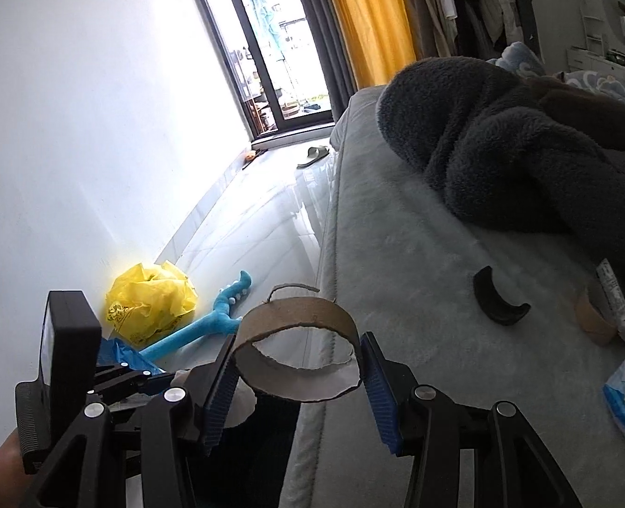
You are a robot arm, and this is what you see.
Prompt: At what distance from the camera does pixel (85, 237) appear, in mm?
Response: 764 millimetres

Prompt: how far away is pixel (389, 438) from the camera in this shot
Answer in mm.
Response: 68 millimetres

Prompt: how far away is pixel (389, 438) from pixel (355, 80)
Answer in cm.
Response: 187.2 centimetres

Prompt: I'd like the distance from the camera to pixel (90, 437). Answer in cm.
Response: 4.4 centimetres

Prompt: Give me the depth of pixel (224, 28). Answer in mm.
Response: 1614 millimetres

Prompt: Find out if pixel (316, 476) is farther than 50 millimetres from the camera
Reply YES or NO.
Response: YES

